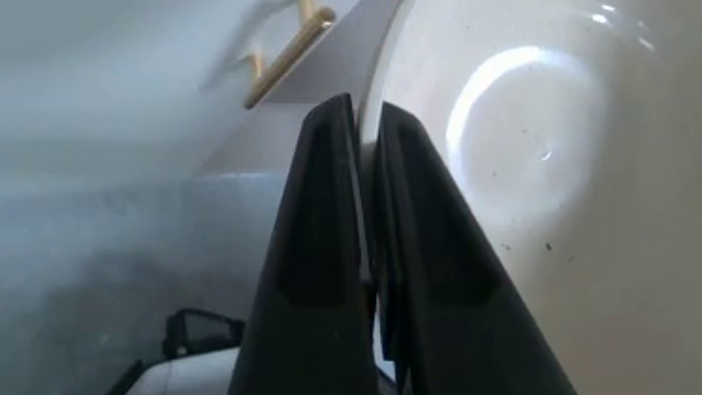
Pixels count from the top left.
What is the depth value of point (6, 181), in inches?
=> around 26.4 inches
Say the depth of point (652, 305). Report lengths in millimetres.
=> around 172 millimetres
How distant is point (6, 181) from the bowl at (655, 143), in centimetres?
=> around 68.8 centimetres
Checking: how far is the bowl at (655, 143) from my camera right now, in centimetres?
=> around 17.5 centimetres
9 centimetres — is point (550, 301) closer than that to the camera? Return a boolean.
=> false
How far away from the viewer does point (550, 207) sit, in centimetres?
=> around 17.8 centimetres
